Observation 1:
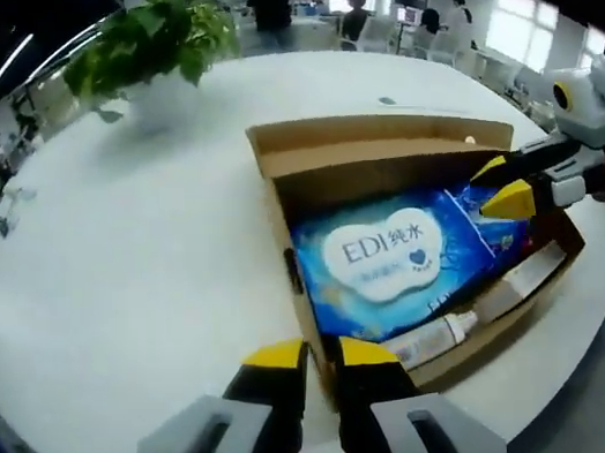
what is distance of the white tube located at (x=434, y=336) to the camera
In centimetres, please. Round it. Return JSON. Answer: {"estimate_cm": 15}
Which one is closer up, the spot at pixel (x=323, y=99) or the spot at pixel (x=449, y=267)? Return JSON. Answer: {"estimate": "spot at pixel (x=449, y=267)"}
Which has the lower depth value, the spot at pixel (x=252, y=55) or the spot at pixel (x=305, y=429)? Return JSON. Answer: {"estimate": "spot at pixel (x=305, y=429)"}
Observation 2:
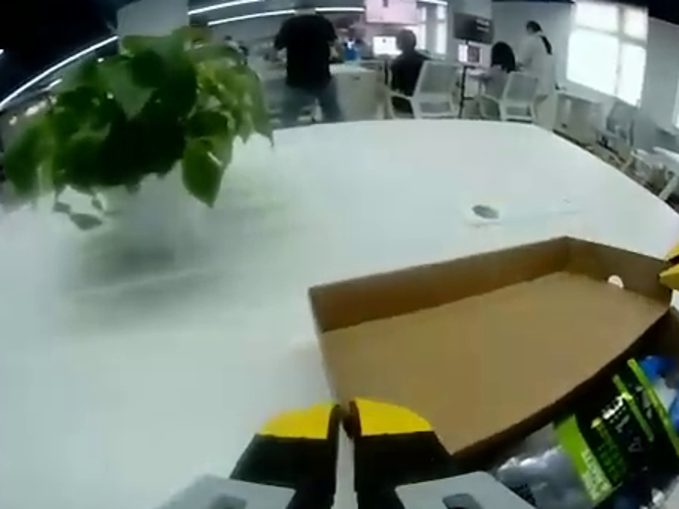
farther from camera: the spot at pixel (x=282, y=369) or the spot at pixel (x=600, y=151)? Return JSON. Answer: {"estimate": "spot at pixel (x=600, y=151)"}
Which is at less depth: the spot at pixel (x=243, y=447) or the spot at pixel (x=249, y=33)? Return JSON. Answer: {"estimate": "spot at pixel (x=243, y=447)"}
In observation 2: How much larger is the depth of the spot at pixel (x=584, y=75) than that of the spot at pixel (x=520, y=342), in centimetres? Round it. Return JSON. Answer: {"estimate_cm": 297}
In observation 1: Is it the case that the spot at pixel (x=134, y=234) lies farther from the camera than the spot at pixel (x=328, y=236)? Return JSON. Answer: {"estimate": true}
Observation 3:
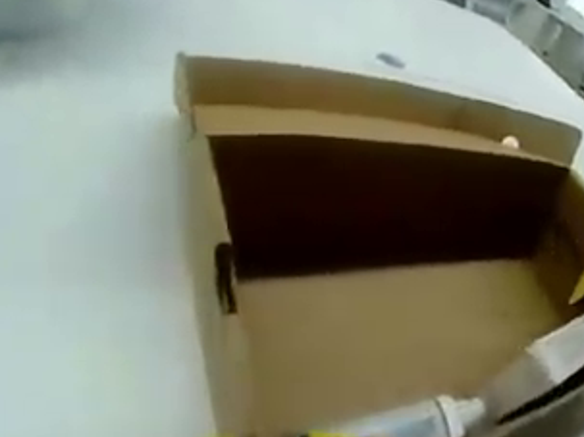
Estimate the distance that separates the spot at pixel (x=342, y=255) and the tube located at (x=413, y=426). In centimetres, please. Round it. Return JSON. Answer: {"estimate_cm": 12}
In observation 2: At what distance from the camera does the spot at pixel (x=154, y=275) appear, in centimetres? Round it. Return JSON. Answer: {"estimate_cm": 37}
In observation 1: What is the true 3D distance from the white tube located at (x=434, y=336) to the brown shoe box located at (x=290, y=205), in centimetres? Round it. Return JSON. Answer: {"estimate_cm": 15}
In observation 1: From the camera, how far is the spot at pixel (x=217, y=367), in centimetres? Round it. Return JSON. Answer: {"estimate_cm": 17}
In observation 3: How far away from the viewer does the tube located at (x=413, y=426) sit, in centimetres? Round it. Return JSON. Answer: {"estimate_cm": 17}
